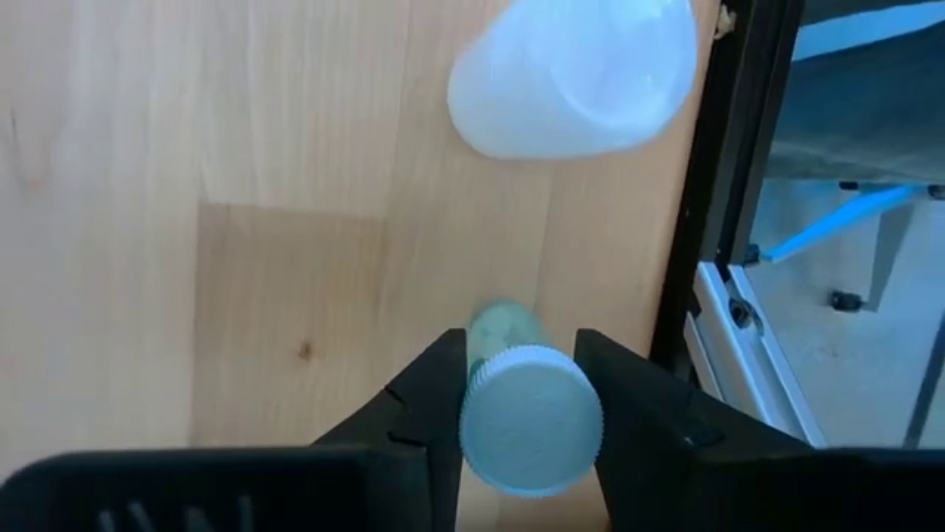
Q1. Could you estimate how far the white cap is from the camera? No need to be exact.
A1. That's 8 centimetres.

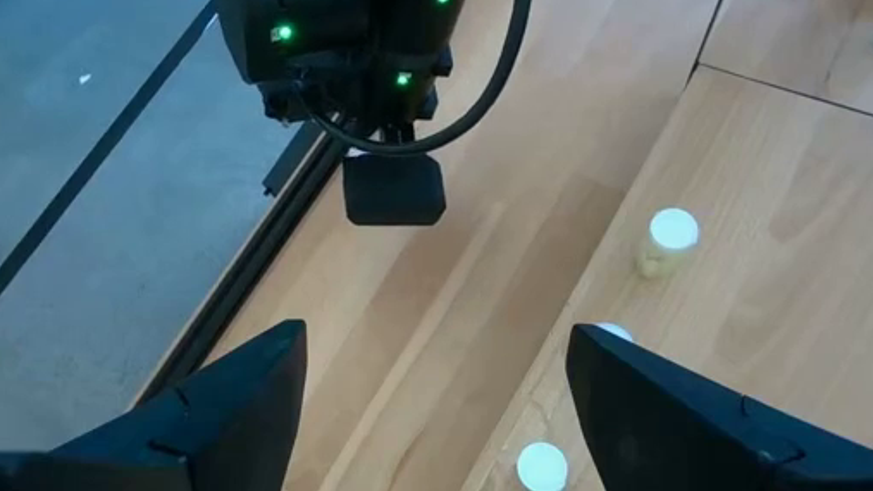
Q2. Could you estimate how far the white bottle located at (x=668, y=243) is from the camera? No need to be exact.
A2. That's 33 centimetres.

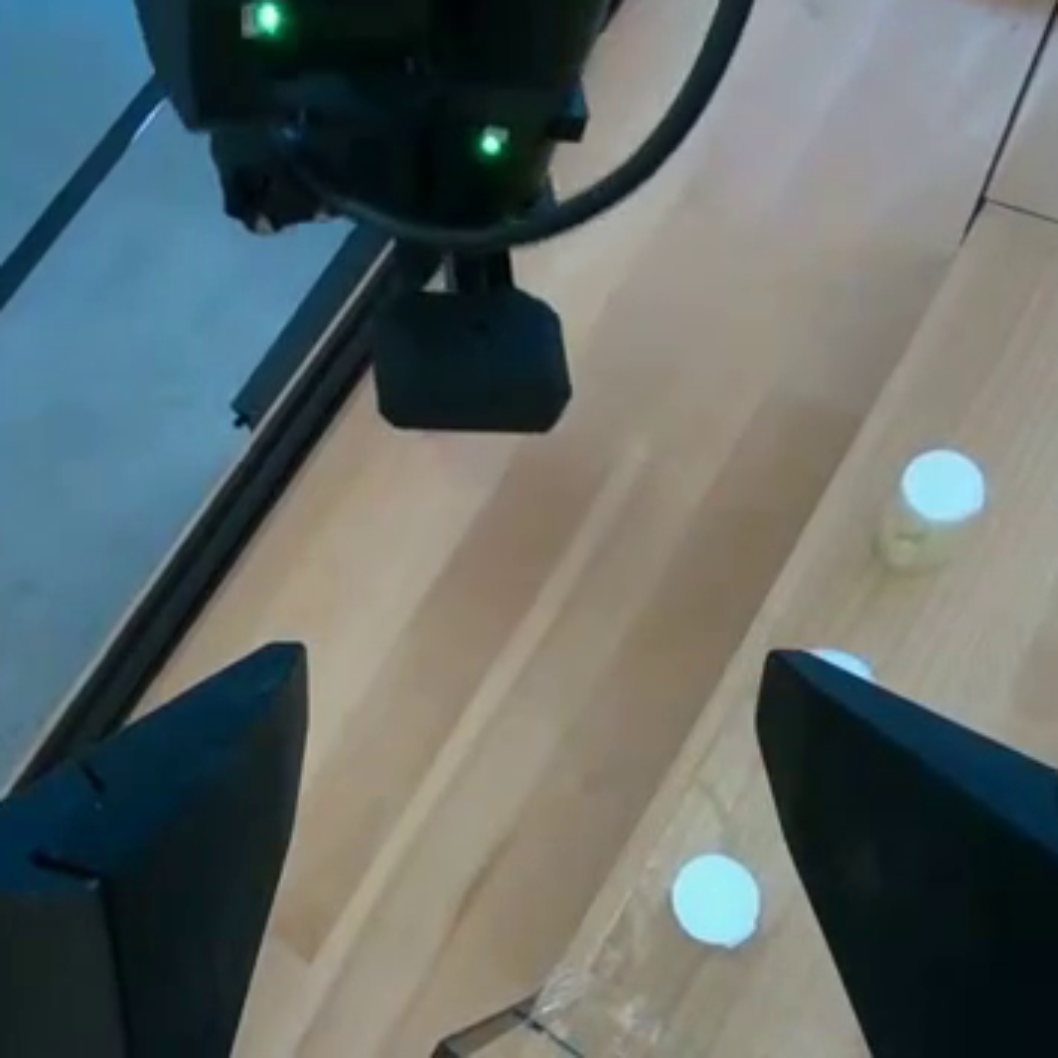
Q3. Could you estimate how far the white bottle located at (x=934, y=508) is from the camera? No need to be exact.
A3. That's 33 centimetres.

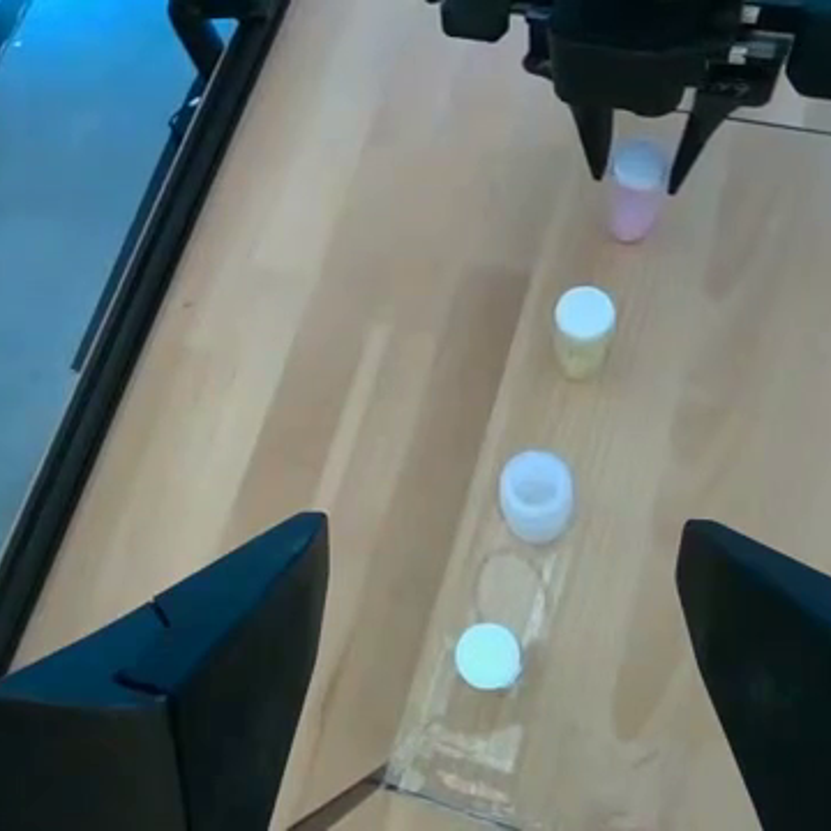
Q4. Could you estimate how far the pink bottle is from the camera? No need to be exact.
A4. That's 37 centimetres.

